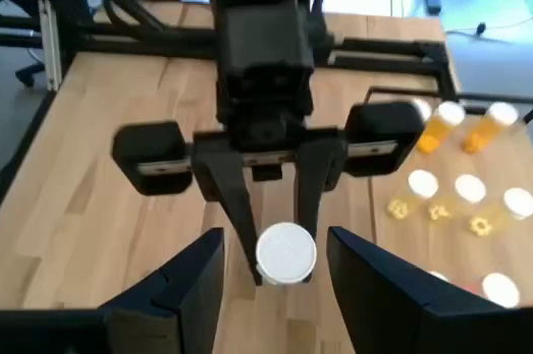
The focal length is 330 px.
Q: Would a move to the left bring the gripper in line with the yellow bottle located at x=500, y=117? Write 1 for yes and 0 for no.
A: 0
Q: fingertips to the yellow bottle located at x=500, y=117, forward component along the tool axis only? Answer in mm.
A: 241 mm in the pointing direction.
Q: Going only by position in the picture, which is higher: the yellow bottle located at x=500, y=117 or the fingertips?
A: The yellow bottle located at x=500, y=117 is higher in the picture.
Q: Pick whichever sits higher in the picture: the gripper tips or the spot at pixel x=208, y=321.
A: The gripper tips are higher in the picture.
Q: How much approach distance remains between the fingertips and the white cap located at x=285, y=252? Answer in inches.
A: Close to 1.1 in.
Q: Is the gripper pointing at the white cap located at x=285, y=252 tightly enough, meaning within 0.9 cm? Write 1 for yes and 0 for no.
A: 0
